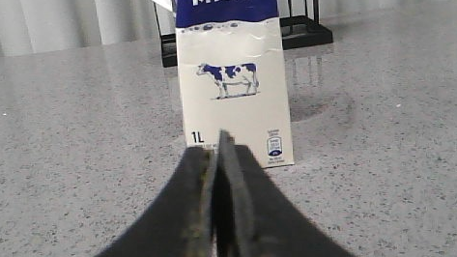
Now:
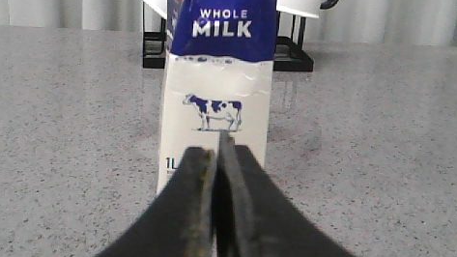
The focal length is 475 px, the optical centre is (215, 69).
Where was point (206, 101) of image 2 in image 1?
[219, 69]
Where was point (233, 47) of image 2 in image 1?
[236, 10]
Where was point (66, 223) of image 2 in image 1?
[105, 210]
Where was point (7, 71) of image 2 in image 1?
[35, 92]
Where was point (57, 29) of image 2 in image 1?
[78, 49]
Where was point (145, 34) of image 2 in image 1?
[162, 37]
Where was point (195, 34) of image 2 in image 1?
[196, 2]
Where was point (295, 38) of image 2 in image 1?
[310, 14]
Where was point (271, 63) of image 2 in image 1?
[276, 20]
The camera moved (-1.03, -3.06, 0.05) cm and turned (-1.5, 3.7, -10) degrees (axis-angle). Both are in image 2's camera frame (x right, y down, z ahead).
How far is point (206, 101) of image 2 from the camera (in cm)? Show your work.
Same point in image 1: (219, 69)
Lens distortion: small
Without the rotation = (219, 69) rotated by (1.5, -3.7, 10) degrees = (189, 55)
Disparity in y = 55 - 101 = -46 px
Pixels from centre = 55 - 69 = -14 px
Depth = (focal length * move down - pixels from centre * move ahead) / disparity = (475 * (-3.06) - (-14) * 0.05) / (-46) = (-1453.5 - (-0.7)) / (-46) = -1452.8 / (-46) = 31.6 cm
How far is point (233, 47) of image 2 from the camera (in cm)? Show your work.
Same point in image 1: (236, 10)
Lens distortion: small
Without the rotation = (236, 10) rotated by (1.5, -3.7, 10) degrees = (217, -1)
Disparity in y = -1 - 47 = -48 px
Pixels from centre = -1 - 69 = -70 px
Depth = (focal length * move down - pixels from centre * move ahead) / disparity = (475 * (-3.06) - (-70) * 0.05) / (-48) = (-1453.5 - (-3.5)) / (-48) = -1450 / (-48) = 30.2 cm
